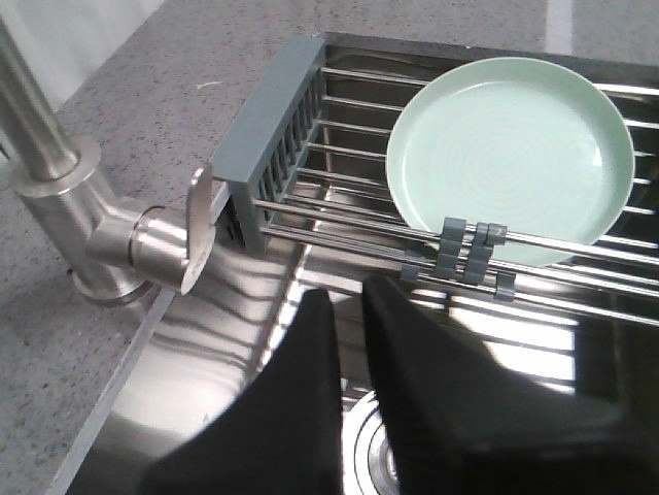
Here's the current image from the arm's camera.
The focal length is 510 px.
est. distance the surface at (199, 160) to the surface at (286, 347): 32.7 centimetres
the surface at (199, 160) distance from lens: 39.3 centimetres
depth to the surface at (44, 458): 25.2 centimetres
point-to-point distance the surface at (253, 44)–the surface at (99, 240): 30.7 centimetres
